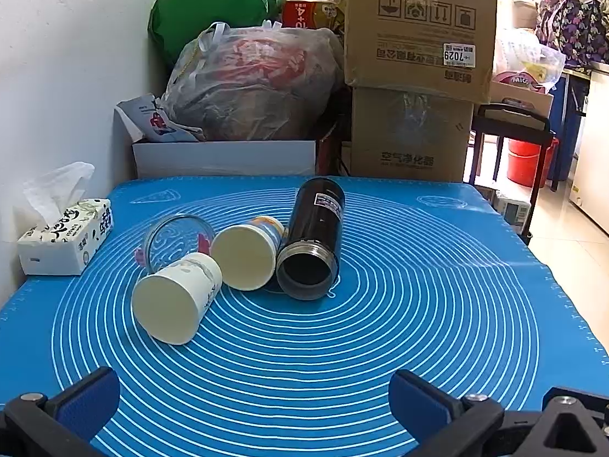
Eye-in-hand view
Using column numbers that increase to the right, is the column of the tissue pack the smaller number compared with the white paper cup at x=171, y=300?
yes
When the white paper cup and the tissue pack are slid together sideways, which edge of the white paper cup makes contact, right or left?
left
